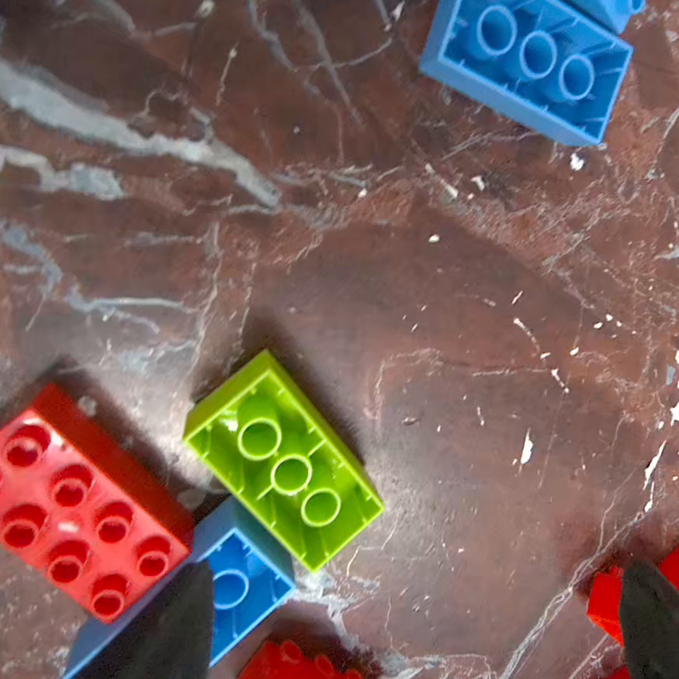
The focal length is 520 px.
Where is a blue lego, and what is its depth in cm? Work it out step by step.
Location: (517, 52)
Edges: (439, 4), (617, 96)
Size in the image = √((617 − 439)² + (96 − 4)²) = 200 px
Actual size ≈ 6.8 cm
Distance = focal length × actual size ÷ size in the image = 520 × 6.8 ÷ 200 = 17.7 cm
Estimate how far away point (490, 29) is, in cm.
16.6
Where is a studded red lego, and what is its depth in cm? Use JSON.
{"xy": [67, 501], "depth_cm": 14.8}
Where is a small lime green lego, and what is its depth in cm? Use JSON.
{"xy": [258, 434], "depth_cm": 16.9}
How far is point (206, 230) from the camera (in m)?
0.17
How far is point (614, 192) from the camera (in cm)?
21.4
